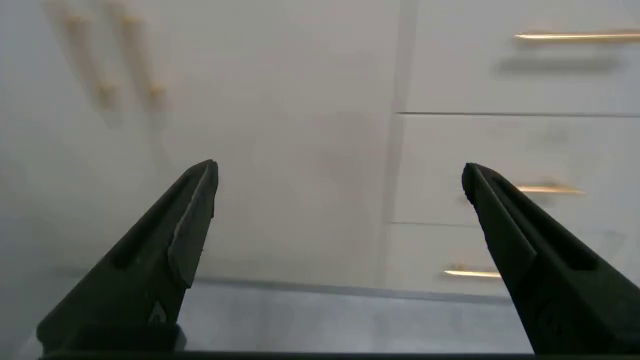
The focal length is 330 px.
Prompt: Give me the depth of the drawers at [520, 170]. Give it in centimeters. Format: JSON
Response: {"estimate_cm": 48.0}

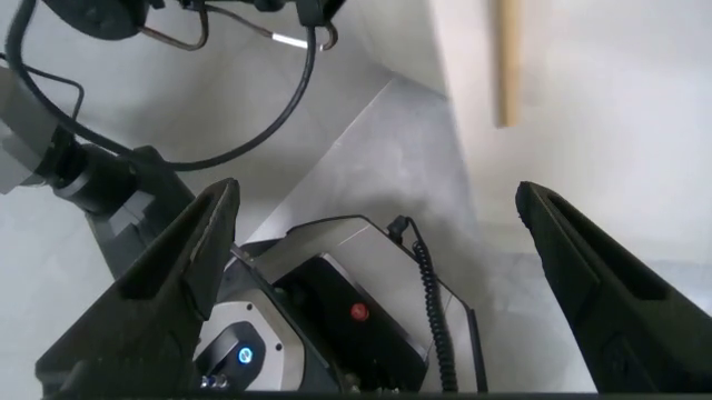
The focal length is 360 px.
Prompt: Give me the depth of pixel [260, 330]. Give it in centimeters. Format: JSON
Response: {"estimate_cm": 49.3}

